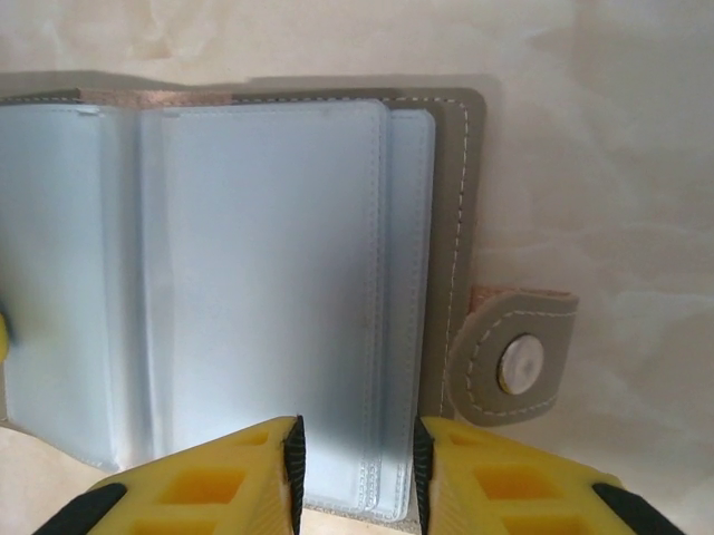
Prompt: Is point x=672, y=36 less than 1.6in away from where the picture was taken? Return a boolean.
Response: False

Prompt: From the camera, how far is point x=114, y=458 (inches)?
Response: 4.7

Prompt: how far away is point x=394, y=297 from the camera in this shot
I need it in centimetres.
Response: 9.3

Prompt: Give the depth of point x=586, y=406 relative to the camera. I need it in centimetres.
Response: 9.5

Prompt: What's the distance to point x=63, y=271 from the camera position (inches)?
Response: 4.6

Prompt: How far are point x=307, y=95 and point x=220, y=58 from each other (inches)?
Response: 1.0

